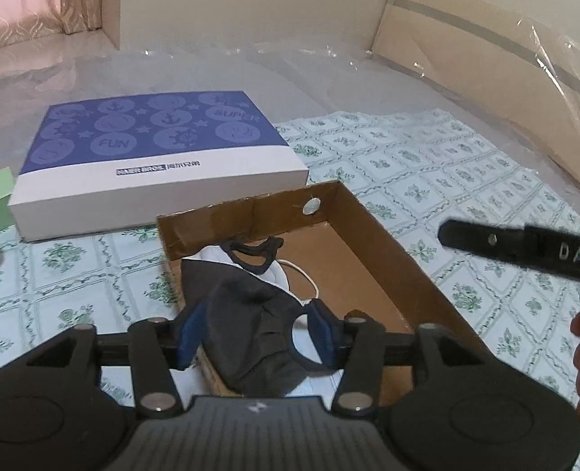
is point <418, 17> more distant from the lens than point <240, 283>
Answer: Yes
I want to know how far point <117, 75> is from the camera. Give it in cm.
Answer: Approx. 68.1 cm
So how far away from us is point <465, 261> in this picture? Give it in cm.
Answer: Approx. 42.3 cm
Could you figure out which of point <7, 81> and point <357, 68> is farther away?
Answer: Point <357, 68>
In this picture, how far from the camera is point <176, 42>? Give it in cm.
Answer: Approx. 99.5 cm
